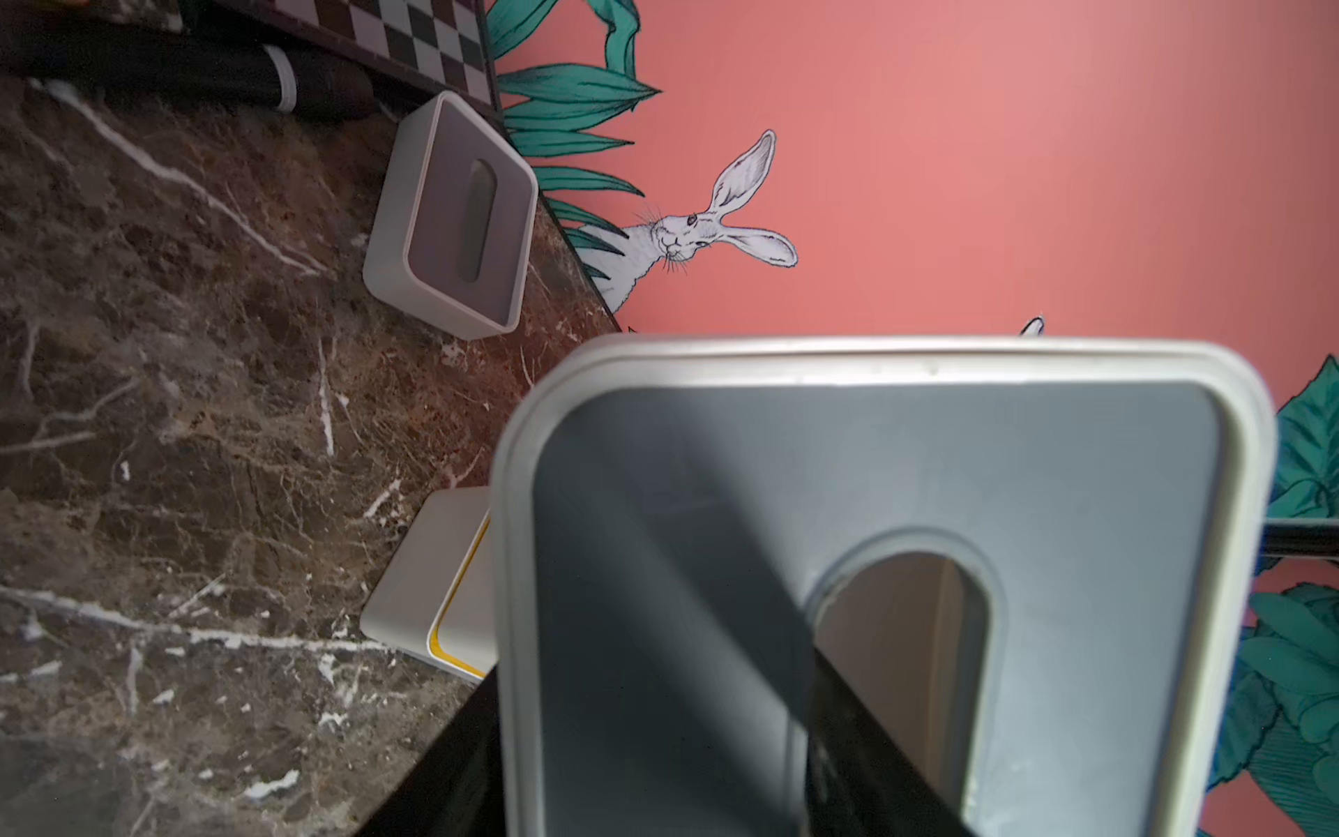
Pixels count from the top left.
What is the real-world size of the grey-lidded tissue box at its longest?
[A] 302 mm [B] 191 mm [C] 476 mm

[B] 191 mm

